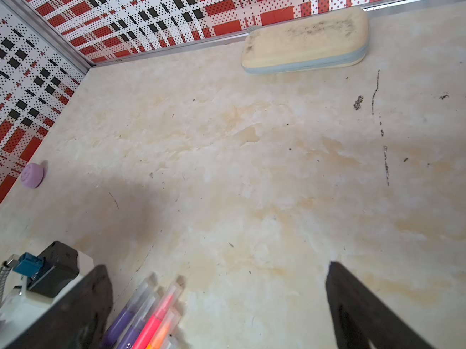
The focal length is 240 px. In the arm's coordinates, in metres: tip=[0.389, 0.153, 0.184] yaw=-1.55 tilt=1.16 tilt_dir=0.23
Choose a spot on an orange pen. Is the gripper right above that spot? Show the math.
Orange pen: pixel (172, 319)
Spot straight below the gripper: (298, 315)
Offset right in the picture ≈ -0.136 m
Offset up in the picture ≈ -0.002 m
Picture right, in the arm's axes = (cos(yaw), sin(yaw)) = (cos(-1.55), sin(-1.55)) = (0.021, -1.000)
Picture up, in the arm's axes = (-sin(yaw), cos(yaw)) = (1.000, 0.021)
Move = offset right × picture right + offset up × picture up = -0.136 × (0.021, -1.000) + (-0.002) × (1.000, 0.021) = (-0.005, 0.136) m
Goal = tip + move = (0.389, 0.153) + (-0.005, 0.136) = (0.384, 0.289) m
Distance to move = √((-0.005)² + 0.136²) = 0.136 m
Lined up (within 0.02 m)? 0.136 ≥ 0.02, so no
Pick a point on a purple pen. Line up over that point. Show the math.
Purple pen: pixel (143, 314)
Spot straight below the gripper: (298, 315)
Offset right in the picture ≈ -0.178 m
Offset up in the picture ≈ 0.003 m
Picture right, in the arm's axes = (cos(yaw), sin(yaw)) = (cos(-1.55), sin(-1.55)) = (0.021, -1.000)
Picture up, in the arm's axes = (-sin(yaw), cos(yaw)) = (1.000, 0.021)
Move = offset right × picture right + offset up × picture up = -0.178 × (0.021, -1.000) + 0.003 × (1.000, 0.021) = (-0.001, 0.178) m
Goal = tip + move = (0.389, 0.153) + (-0.001, 0.178) = (0.388, 0.331) m
Distance to move = √((-0.001)² + 0.178²) = 0.178 m
Lined up to begin with (within 0.02 m)? 0.178 ≥ 0.02, so no
